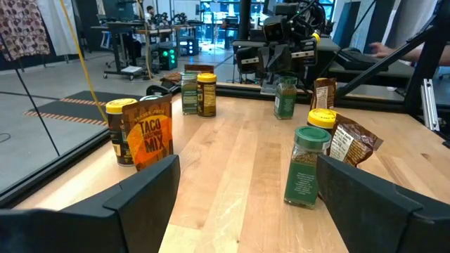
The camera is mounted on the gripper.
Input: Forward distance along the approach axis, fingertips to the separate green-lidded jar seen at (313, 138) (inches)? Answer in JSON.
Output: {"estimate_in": 6.2}
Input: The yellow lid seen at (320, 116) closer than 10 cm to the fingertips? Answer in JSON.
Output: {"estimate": false}
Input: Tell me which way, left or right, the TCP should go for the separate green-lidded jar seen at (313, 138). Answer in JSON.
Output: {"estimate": "right"}
